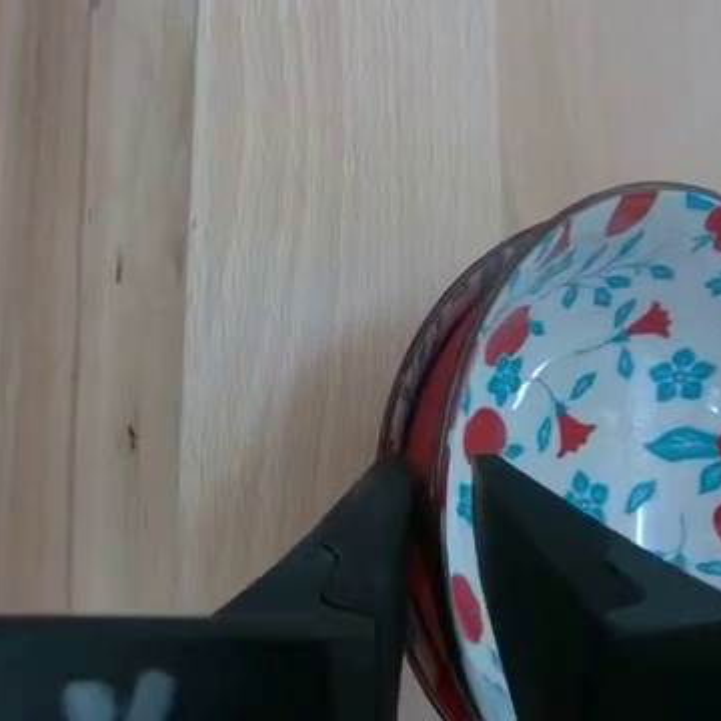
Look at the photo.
Would the right arm have the shorter reach to the floral mini bowl @ (665, 387), if arms stood at the photo's left and right edges?
Answer:
yes
Could the gripper sweep through the whole left half of the photo and hit the part of the floral mini bowl @ (665, 387)?
Answer:
no
